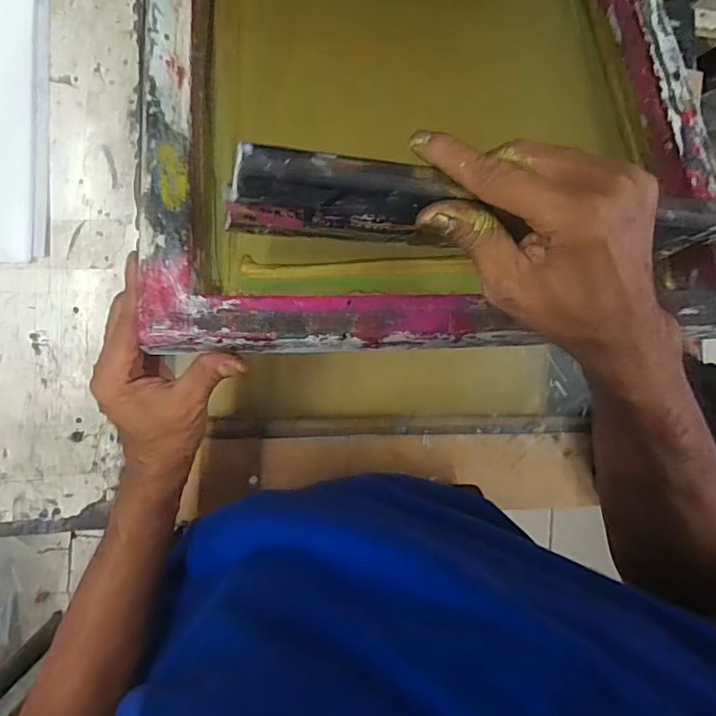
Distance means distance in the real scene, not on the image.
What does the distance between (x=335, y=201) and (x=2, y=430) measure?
1.347 feet

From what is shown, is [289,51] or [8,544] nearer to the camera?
[289,51]

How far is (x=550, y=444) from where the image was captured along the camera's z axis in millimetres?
559

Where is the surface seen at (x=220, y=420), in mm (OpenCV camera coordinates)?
(-133, 56, 503)

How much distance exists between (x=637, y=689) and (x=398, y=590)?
0.334ft

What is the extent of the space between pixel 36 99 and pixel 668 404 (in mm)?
548

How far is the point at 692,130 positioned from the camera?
0.382 m

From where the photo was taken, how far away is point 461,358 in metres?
0.542

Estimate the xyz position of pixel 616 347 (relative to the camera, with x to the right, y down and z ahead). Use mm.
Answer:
(124, -7, 261)

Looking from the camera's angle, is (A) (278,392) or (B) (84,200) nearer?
(B) (84,200)

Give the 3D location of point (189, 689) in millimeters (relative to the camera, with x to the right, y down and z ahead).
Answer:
(-72, 138, 236)

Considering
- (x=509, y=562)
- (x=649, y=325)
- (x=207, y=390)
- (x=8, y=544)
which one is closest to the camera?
(x=649, y=325)

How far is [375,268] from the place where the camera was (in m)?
0.361

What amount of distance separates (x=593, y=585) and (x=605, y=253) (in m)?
0.174

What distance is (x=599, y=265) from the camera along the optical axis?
235mm

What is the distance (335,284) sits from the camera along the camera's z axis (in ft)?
1.176

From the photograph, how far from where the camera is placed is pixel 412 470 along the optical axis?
21.32 inches

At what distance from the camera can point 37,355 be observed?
1.533 feet

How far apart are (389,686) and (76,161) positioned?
1.553 feet

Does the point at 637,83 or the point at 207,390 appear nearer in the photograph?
the point at 207,390

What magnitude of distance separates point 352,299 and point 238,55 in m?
0.230

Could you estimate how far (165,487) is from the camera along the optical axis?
1.194 ft

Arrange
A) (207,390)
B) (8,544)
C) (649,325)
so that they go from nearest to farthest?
(649,325) < (207,390) < (8,544)
